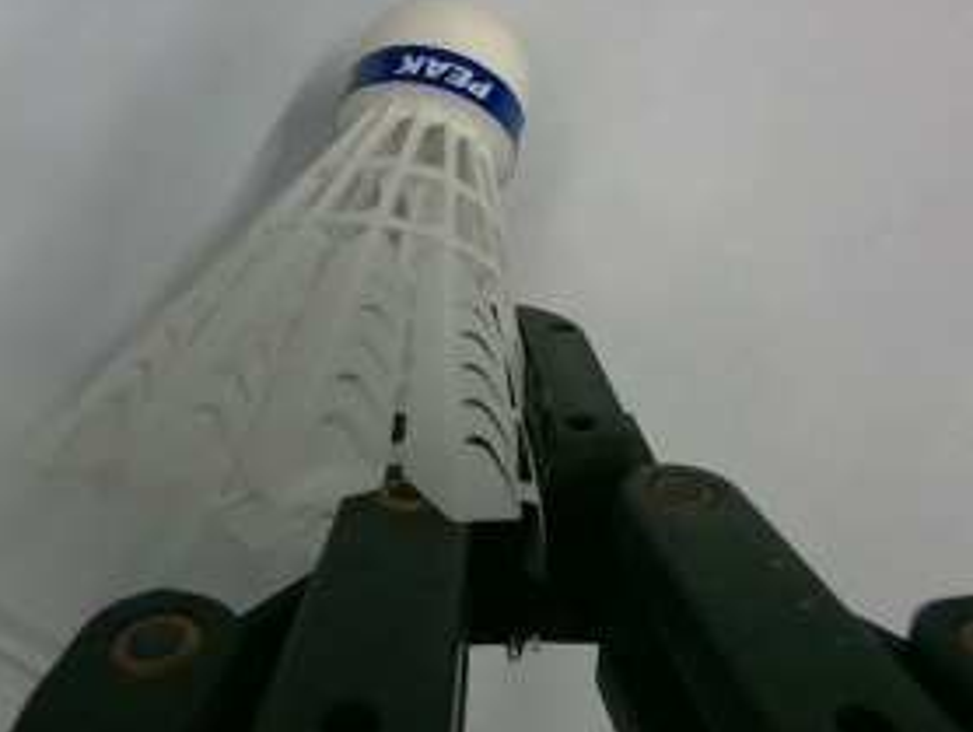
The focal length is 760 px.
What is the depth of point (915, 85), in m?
0.14
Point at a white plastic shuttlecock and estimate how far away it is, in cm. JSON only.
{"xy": [323, 369], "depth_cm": 8.6}
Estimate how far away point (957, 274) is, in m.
0.14
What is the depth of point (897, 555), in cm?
14.4
